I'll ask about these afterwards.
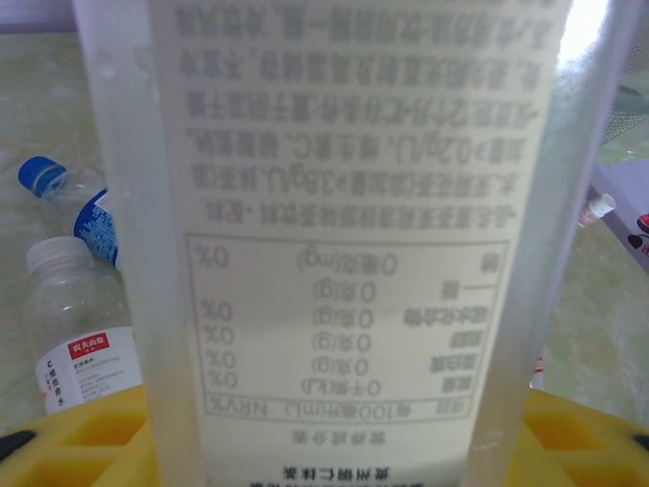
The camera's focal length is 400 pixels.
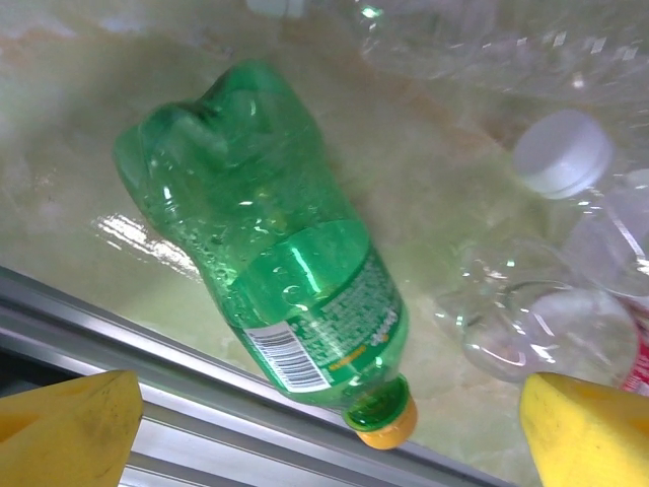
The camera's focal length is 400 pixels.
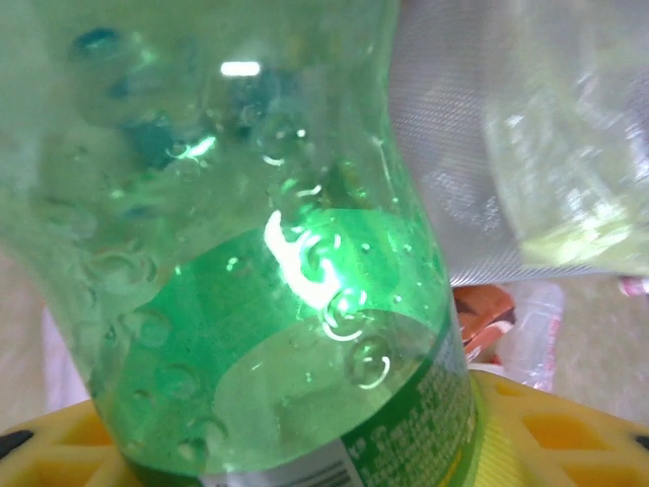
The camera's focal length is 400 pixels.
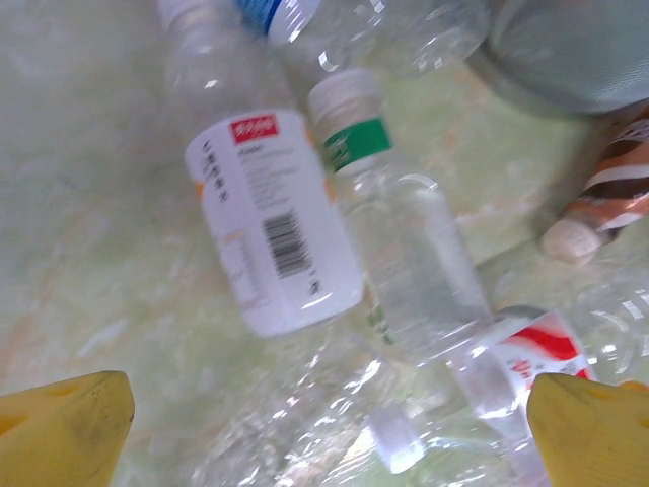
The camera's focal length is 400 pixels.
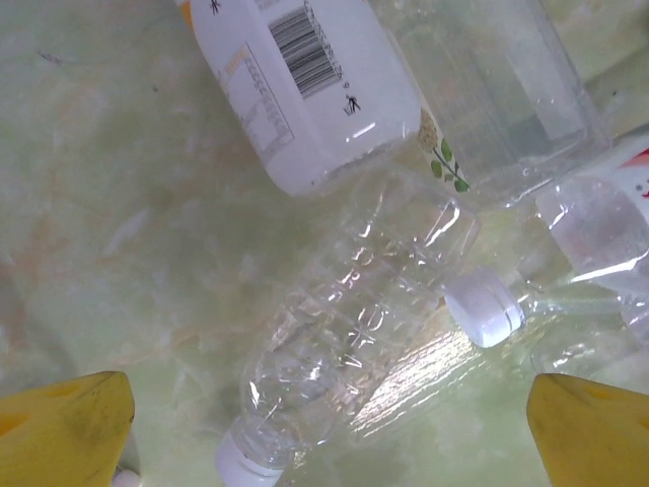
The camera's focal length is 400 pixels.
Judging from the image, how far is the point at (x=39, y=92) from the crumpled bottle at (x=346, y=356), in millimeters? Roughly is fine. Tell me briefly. Around 193mm, point to point.
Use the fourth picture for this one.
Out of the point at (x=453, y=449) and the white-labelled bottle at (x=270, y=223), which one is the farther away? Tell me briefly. I'd go with the point at (x=453, y=449).
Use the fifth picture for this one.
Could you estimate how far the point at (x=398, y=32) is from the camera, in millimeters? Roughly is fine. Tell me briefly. Close to 196mm.
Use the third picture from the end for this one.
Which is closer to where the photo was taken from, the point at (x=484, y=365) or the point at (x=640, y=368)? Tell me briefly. The point at (x=484, y=365).
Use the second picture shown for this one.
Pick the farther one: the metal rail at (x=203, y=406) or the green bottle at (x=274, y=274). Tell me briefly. The metal rail is deeper.
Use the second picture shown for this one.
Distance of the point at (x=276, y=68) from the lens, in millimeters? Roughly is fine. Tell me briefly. 151mm from the camera.
